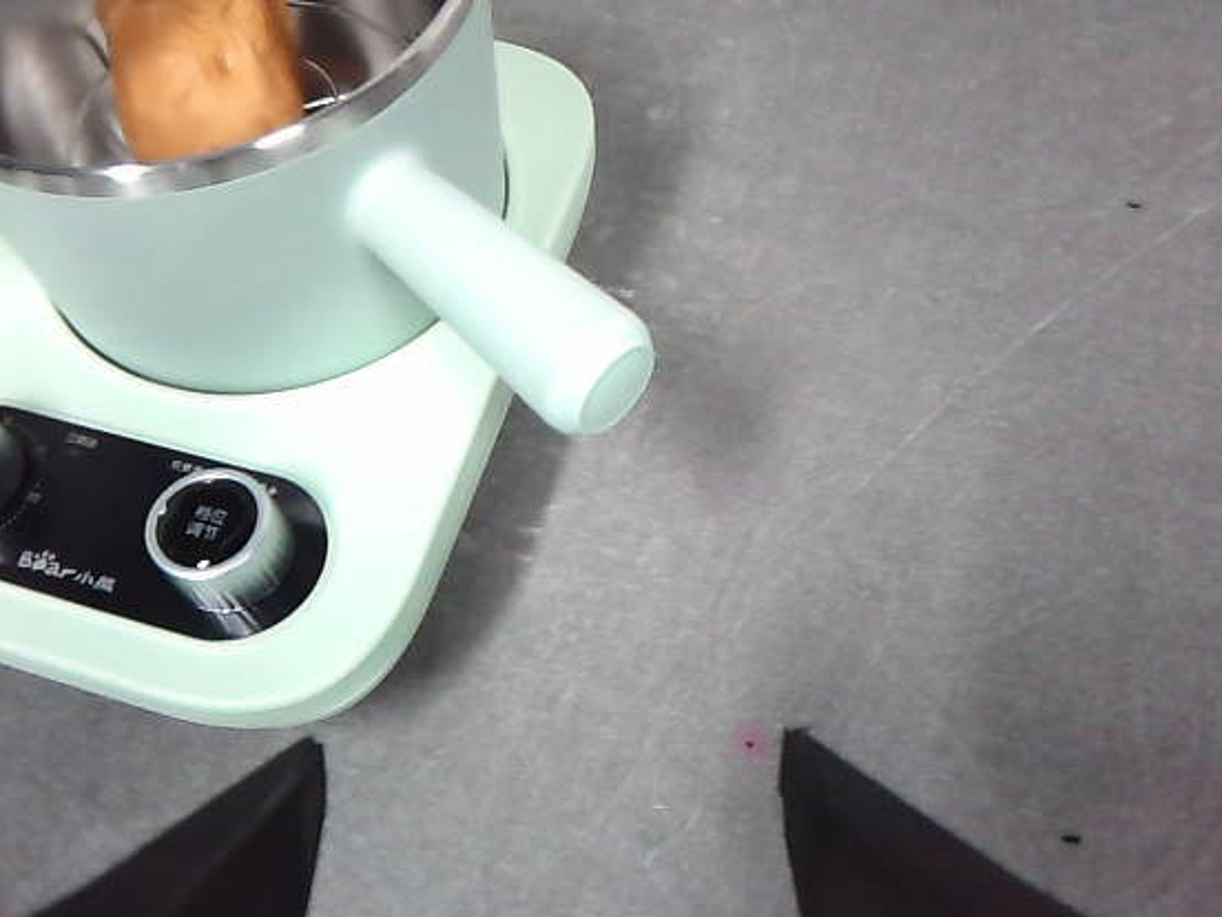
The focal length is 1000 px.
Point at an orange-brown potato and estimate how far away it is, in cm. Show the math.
Pixel: (202, 67)
Edges: (114, 83), (295, 53)
Apparent span = sqrt((295 - 114)**2 + (83 - 53)**2) = 183 px
Physical span ~ 4.9 cm
Distance from the camera = focal length * physical span / apparent span = 1000 * 4.9 / 183 = 26.8 cm
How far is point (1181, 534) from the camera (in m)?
0.324
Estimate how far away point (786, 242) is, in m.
0.391
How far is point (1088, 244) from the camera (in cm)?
38.1
